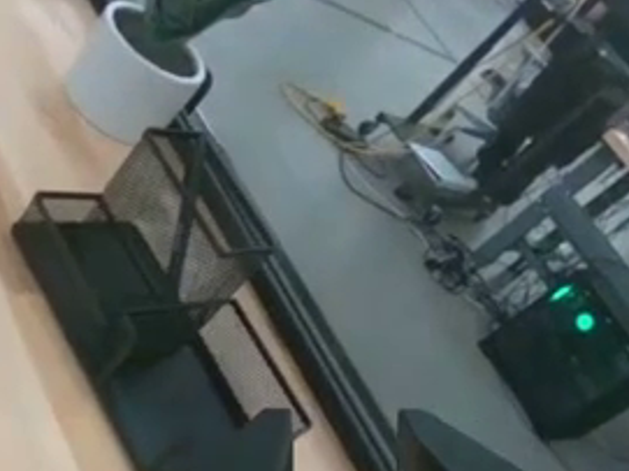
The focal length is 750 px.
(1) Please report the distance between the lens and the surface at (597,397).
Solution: about 2.71 metres
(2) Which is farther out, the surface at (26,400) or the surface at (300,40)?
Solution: the surface at (300,40)
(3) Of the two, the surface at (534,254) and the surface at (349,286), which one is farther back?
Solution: the surface at (534,254)
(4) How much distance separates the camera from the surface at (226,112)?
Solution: about 2.79 metres
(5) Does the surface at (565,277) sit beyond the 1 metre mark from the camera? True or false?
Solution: true
